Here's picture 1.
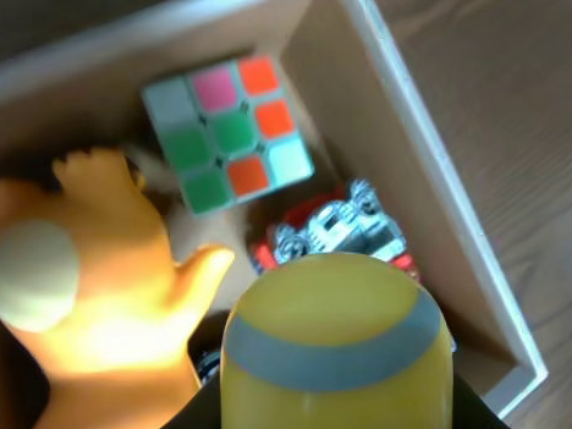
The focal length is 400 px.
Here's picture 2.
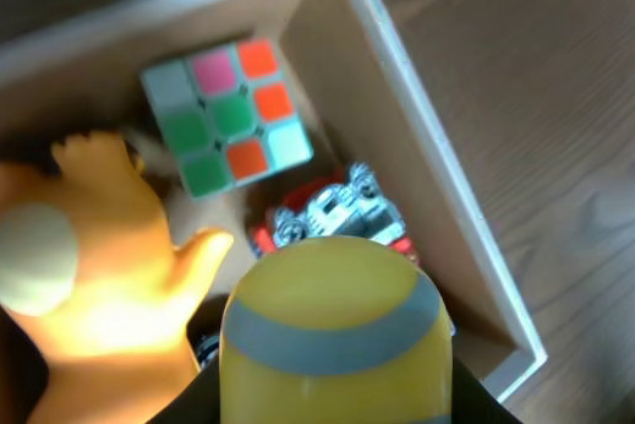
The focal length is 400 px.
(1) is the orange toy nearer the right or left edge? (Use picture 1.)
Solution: left
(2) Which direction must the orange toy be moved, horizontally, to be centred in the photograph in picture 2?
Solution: right
